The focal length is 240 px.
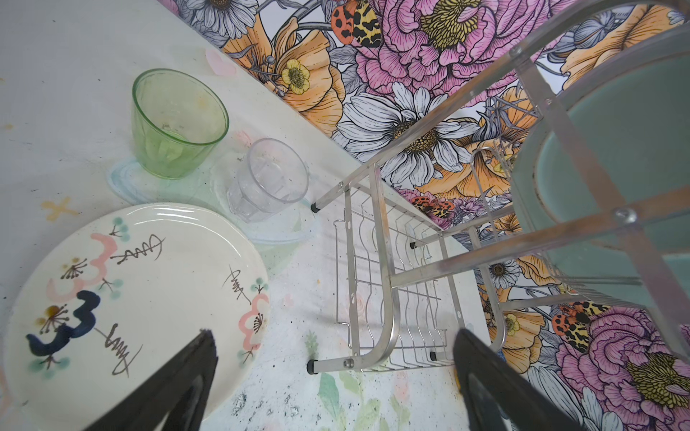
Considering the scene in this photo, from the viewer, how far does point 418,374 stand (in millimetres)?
456

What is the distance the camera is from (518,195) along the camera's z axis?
0.824ft

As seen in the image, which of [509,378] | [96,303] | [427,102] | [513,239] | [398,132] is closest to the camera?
[509,378]

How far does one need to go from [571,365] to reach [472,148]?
59.2cm

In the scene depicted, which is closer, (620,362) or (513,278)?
(620,362)

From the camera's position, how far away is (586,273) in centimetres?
19.2

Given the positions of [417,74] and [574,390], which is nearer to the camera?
[417,74]

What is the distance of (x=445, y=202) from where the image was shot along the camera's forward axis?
734mm

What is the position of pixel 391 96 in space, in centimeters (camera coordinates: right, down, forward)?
(11.4, -21.4, 49.8)

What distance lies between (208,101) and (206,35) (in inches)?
10.63

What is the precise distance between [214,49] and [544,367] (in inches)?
41.79

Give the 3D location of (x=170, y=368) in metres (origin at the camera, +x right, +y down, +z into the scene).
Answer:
(-0.049, 0.045, 0.072)

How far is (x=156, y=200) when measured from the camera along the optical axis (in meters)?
0.273

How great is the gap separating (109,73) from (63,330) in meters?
0.270

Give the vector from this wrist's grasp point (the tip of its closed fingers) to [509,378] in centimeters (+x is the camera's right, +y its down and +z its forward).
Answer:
(5.1, -0.5, -2.4)

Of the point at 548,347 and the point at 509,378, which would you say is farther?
the point at 548,347

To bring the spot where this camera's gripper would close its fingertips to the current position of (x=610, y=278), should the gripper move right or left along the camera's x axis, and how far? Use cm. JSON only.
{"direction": "right", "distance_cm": 20.5}

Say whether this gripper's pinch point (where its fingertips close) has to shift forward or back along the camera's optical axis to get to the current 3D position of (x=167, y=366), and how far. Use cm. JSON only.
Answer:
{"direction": "back", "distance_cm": 2.1}

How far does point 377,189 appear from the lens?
0.316 meters

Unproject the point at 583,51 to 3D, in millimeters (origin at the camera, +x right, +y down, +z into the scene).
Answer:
(423, -248, 413)

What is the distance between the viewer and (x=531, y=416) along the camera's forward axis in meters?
0.061

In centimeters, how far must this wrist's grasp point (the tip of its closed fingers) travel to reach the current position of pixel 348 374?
31.7

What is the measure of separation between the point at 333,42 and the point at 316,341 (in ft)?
1.517

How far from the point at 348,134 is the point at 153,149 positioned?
0.413 meters

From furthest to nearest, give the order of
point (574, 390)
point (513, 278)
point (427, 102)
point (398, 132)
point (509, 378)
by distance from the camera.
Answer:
1. point (513, 278)
2. point (574, 390)
3. point (398, 132)
4. point (427, 102)
5. point (509, 378)

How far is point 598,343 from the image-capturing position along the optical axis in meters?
0.611

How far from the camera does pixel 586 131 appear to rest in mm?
209
